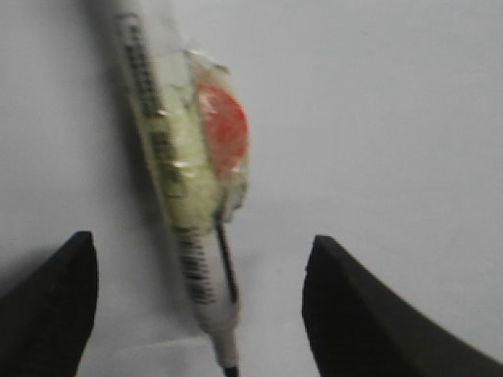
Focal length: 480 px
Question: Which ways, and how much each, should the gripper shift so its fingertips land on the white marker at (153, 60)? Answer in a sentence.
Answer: Move 1.1 centimeters left, 4.9 centimeters up and 0.9 centimeters forward.

